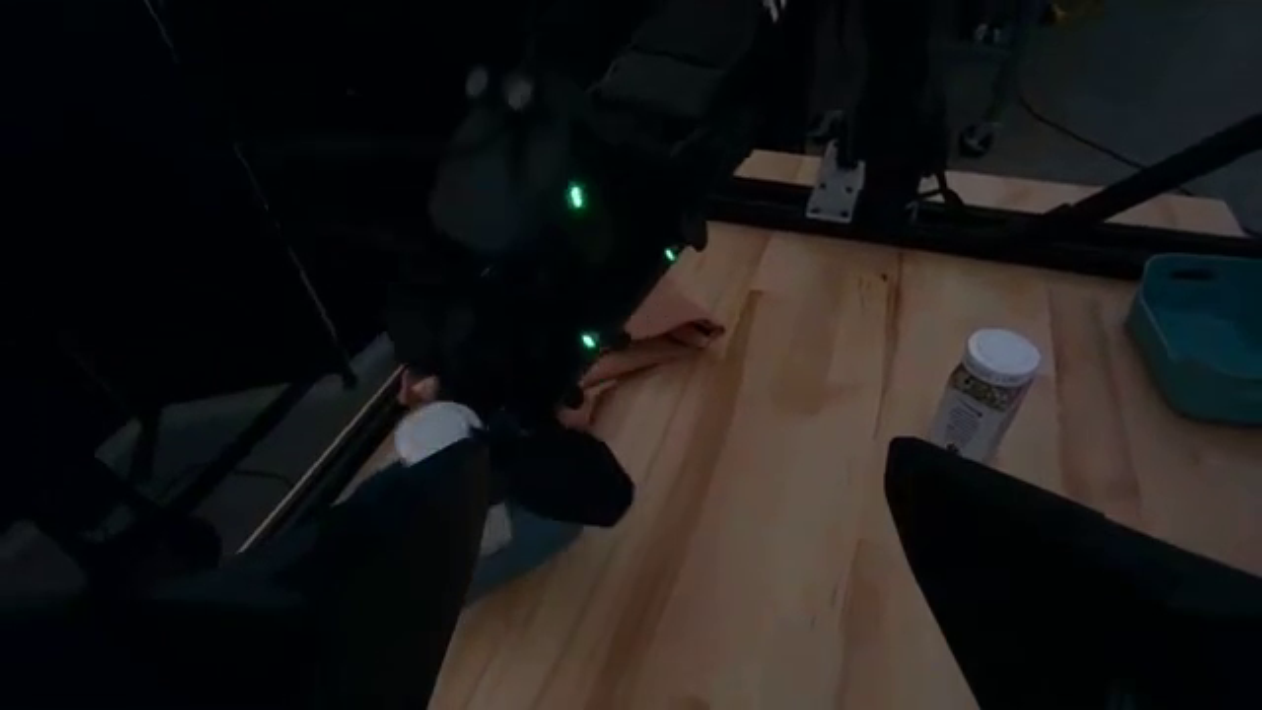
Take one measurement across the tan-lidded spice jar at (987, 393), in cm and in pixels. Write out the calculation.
True size ≈ 4.9 cm
Edge pixels: (950, 375), (1019, 410)
Size in the image = √((1019 − 950)² + (410 − 375)²) = 77 px
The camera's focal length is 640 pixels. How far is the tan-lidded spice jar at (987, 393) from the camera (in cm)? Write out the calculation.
Depth = focal length × true size ÷ size in the image = 640 × 4.9 ÷ 77 = 40.7 cm
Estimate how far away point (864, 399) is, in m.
0.54
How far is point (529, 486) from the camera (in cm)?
28.3
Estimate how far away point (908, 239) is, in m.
0.69
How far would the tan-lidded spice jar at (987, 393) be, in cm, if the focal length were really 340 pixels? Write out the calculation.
Depth = focal length × true size ÷ size in the image = 340 × 4.9 ÷ 77 = 21.6 cm
